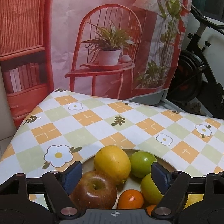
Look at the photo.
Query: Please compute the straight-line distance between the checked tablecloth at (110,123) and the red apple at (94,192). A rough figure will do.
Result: ~23 cm.
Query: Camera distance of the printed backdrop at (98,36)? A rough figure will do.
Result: ~70 cm.
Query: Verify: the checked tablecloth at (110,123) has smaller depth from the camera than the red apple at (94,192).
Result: No.
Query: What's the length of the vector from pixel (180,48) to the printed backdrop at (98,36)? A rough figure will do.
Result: ~79 cm.
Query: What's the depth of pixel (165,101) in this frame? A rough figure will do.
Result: ~140 cm.
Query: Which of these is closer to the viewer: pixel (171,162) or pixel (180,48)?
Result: Pixel (171,162).
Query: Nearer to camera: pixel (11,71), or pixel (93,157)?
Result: Pixel (93,157).
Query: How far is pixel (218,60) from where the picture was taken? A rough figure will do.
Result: ~123 cm.
